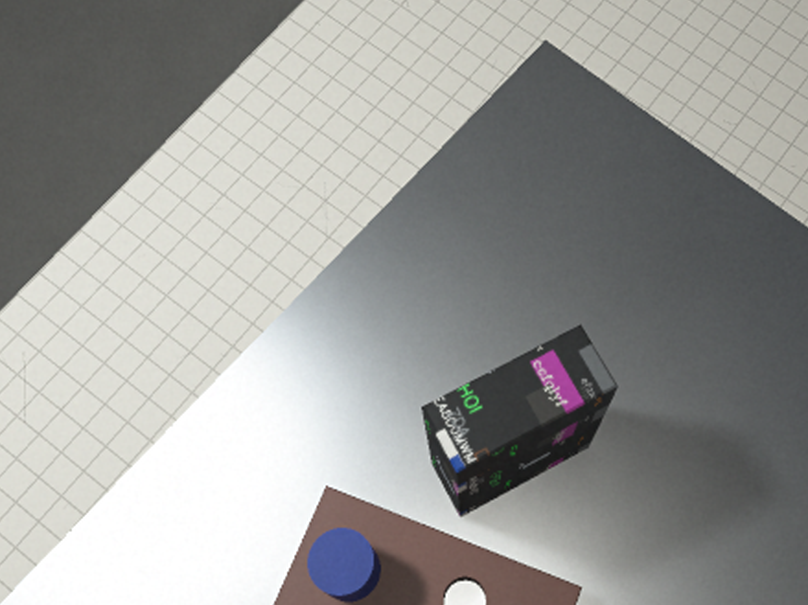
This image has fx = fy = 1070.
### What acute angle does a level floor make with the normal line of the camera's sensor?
70°.

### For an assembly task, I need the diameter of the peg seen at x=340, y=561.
2.1 centimetres.

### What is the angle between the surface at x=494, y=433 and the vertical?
90°.

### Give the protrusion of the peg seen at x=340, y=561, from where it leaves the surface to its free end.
2.8 centimetres.

